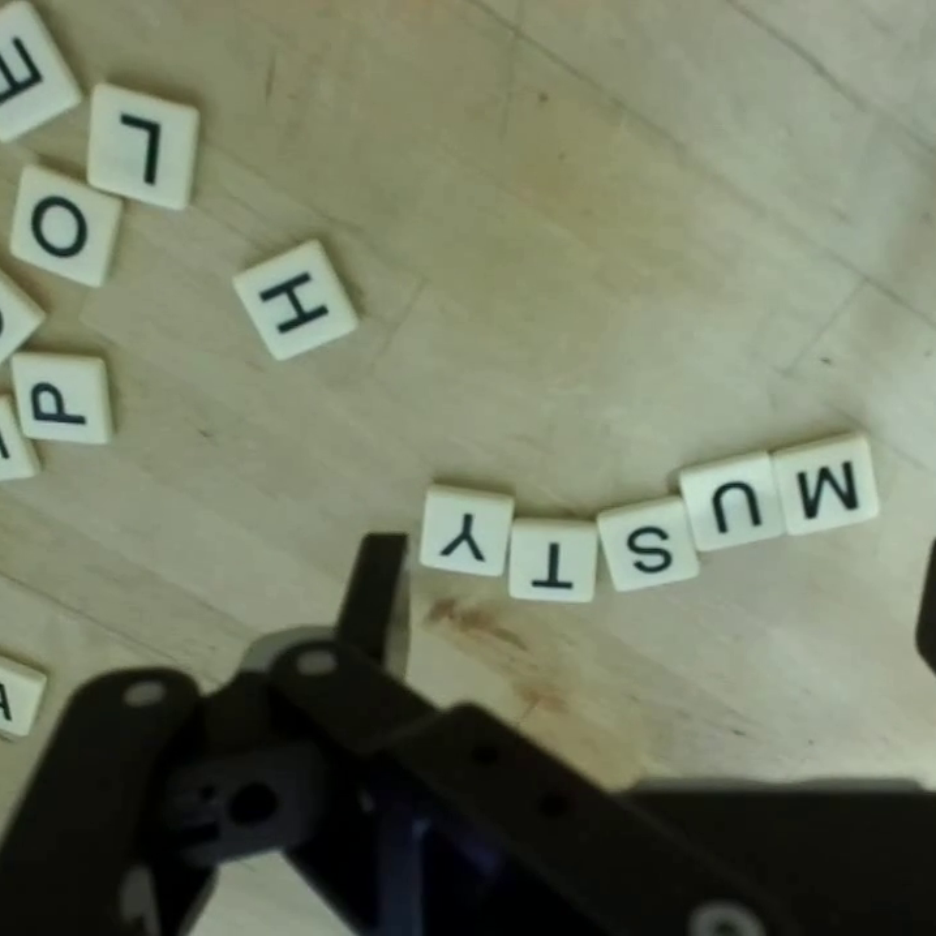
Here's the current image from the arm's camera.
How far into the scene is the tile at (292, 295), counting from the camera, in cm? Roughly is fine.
about 19 cm
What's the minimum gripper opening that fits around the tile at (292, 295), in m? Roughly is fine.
about 0.02 m
